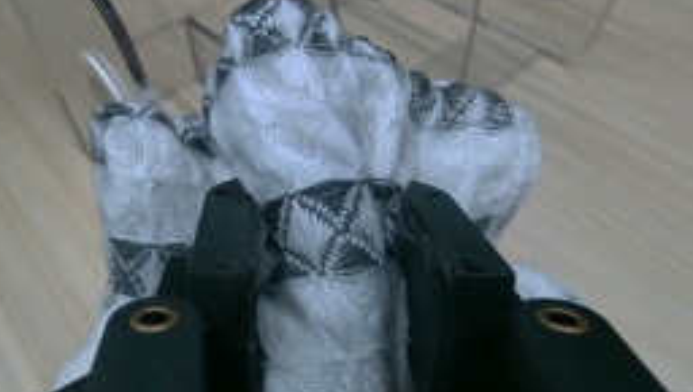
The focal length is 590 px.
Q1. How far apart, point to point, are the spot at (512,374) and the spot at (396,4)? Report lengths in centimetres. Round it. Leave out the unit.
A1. 34

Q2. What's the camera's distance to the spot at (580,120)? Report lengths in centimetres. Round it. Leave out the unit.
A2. 32

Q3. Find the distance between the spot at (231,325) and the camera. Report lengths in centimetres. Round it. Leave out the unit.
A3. 7

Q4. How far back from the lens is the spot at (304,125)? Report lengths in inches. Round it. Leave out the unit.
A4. 4

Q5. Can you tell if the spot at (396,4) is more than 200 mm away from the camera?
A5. yes

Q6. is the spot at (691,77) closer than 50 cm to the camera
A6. yes

